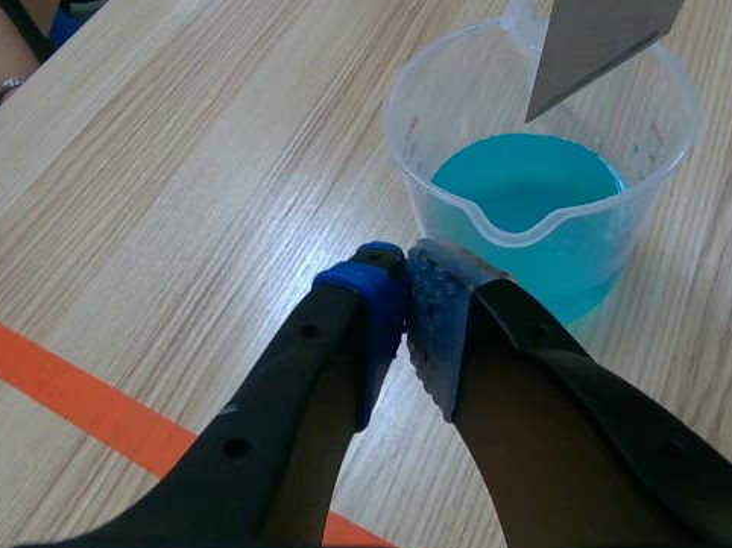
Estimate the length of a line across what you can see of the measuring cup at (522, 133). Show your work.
Real span ≈ 9.1 cm
Edge pixels: (405, 68), (650, 205)
Apparent span = √((650 - 405)² + (205 - 68)²) = 281 px
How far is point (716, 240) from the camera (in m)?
0.245
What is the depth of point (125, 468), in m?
0.233
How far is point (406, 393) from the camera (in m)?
0.231
